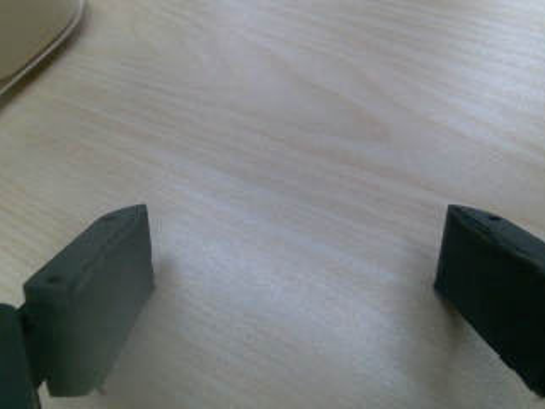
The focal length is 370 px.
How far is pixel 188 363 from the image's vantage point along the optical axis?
0.117 m

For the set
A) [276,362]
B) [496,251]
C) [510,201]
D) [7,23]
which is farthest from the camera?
[7,23]

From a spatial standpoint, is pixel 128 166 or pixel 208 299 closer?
pixel 208 299

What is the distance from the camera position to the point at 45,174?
0.156 metres

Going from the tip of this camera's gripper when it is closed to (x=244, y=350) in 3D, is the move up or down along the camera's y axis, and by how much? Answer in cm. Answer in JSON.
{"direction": "down", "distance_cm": 4.0}

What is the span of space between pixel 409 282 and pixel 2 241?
154 millimetres

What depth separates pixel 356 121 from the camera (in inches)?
6.25

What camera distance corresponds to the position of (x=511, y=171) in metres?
0.144

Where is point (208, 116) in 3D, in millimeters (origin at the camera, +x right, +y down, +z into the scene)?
(-29, -39, 164)

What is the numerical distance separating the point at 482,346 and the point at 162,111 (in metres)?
0.153

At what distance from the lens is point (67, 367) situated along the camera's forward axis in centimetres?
6.8

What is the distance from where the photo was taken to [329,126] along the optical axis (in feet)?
0.519

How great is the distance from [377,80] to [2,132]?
0.575 feet

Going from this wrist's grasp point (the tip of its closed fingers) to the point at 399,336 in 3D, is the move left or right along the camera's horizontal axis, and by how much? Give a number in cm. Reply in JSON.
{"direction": "right", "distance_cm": 3.4}

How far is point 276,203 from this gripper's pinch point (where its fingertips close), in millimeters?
31

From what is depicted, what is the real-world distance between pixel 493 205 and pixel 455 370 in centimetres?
6.1

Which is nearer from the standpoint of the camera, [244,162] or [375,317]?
[375,317]

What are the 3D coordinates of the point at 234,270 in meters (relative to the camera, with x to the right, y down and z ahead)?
(-0.014, 0.023, 0.131)

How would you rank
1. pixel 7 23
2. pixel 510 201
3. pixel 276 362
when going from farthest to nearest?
pixel 7 23 > pixel 510 201 > pixel 276 362

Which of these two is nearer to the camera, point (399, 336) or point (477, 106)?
point (399, 336)

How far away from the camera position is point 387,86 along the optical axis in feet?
0.550

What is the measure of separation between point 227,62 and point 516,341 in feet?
0.524

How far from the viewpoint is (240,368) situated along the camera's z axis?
0.379ft

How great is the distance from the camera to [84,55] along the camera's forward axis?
0.189 meters

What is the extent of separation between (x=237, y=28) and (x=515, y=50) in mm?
134

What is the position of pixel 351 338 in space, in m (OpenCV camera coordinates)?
(0.025, 0.043, 0.119)

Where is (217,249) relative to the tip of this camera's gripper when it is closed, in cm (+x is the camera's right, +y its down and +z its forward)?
(-2.6, 1.0, 2.2)
